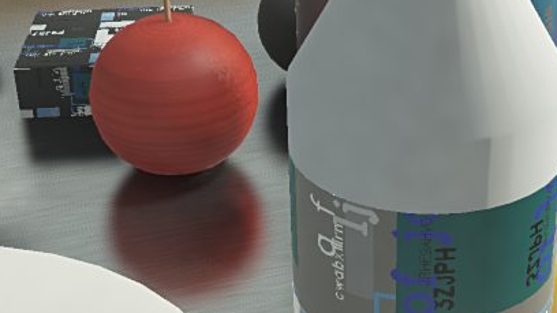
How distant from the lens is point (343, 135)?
10.30 inches

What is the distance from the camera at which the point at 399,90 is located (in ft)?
0.84

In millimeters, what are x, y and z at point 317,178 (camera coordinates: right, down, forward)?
(9, 5, 274)

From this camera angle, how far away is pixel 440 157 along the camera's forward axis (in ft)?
0.84

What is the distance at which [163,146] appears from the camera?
471 millimetres

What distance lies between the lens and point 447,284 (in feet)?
0.89

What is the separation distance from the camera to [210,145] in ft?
1.56

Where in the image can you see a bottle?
[425, 186]

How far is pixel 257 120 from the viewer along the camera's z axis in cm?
54.5

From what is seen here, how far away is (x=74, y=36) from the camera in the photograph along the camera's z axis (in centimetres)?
57.2

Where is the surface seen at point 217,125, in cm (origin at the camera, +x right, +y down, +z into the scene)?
(-2.5, -1.3, 47.3)
